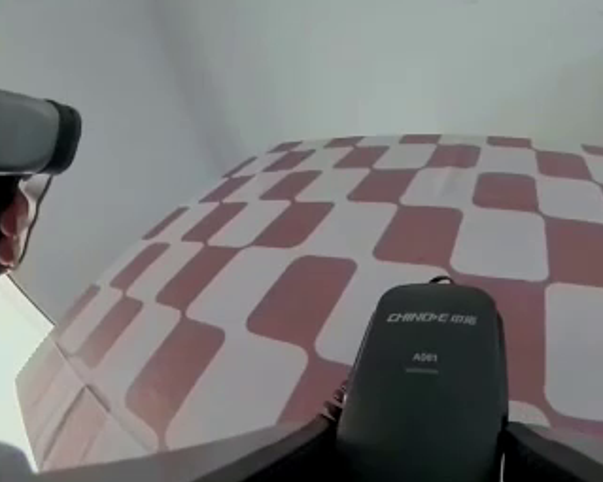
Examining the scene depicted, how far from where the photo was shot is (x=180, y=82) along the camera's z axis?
1.391 metres

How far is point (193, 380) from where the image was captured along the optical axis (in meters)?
0.191

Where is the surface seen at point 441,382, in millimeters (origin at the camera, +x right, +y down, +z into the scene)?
(45, 49, 81)

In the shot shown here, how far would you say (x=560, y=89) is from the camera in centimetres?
56.8

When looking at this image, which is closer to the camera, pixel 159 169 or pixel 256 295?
pixel 256 295

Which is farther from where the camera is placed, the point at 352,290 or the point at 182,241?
the point at 182,241

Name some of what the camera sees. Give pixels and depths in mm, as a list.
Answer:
- black handset [424,361]: 88 mm

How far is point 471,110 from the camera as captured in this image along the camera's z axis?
30.41 inches

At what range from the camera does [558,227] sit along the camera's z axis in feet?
0.558

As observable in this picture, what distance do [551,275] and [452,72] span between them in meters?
0.864

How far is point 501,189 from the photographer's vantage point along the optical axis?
0.784ft

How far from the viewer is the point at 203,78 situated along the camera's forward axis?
51.31 inches

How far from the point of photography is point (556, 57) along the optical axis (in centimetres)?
53.3

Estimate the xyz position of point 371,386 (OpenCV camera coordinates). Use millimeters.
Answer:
(22, 52, 92)

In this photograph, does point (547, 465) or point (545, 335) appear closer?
point (547, 465)

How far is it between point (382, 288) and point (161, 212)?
1.387 meters

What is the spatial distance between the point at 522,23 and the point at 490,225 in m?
0.818

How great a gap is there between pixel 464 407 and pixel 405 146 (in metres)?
0.401
